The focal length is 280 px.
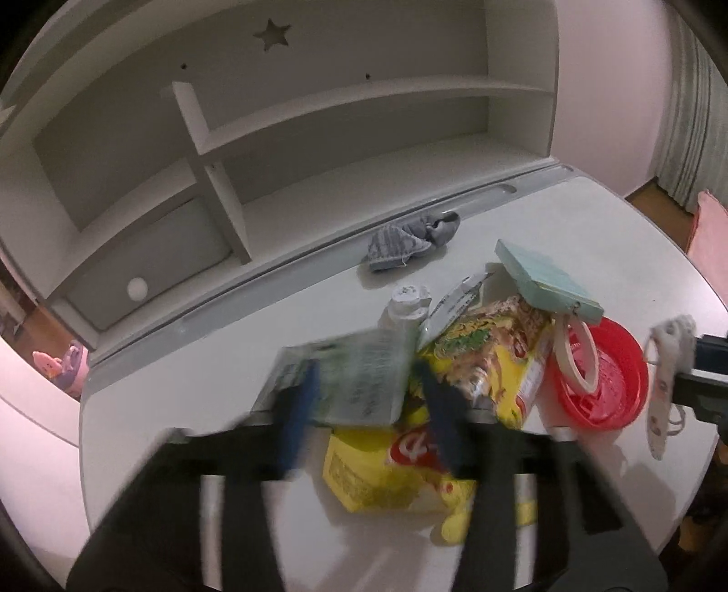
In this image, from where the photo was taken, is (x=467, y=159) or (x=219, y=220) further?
(x=467, y=159)

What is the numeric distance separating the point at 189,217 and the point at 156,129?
16.0cm

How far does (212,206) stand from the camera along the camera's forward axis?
0.214m

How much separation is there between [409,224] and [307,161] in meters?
0.219

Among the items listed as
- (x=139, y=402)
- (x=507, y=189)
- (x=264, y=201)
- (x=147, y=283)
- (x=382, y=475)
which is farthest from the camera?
(x=264, y=201)

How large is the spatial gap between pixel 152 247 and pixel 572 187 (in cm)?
51.9

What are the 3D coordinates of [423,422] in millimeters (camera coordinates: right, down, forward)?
(25, 55, 110)

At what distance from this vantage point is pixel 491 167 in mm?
335

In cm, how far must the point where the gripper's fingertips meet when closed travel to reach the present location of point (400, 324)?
7.1

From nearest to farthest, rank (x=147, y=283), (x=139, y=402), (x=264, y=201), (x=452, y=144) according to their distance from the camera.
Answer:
(x=139, y=402) < (x=147, y=283) < (x=264, y=201) < (x=452, y=144)

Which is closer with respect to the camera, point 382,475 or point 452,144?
point 382,475

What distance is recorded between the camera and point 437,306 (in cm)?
19.2

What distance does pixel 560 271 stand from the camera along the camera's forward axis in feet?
0.559

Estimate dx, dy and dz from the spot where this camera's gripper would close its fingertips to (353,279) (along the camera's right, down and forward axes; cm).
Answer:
(-1.0, -4.8, 10.2)

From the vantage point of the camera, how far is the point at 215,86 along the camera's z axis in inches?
9.03

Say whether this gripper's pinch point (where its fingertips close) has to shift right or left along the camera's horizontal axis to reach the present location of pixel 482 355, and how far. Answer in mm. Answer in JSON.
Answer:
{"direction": "right", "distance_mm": 58}

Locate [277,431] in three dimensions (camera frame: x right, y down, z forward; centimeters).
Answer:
(-2.6, 4.0, 7.2)

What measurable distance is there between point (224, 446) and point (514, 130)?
0.556 meters

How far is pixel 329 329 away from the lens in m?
0.204

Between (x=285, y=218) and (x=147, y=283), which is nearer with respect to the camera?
(x=147, y=283)

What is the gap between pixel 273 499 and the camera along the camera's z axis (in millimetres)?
129

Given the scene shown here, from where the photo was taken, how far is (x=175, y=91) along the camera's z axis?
13.2 centimetres

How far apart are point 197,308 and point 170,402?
102mm

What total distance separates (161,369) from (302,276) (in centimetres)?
16.2

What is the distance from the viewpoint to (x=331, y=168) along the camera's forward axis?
0.377 metres

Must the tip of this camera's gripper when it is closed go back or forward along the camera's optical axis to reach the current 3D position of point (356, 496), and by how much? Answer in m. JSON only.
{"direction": "back", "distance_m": 0.024}

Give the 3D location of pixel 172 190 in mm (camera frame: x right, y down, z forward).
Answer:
(-172, -94, 193)
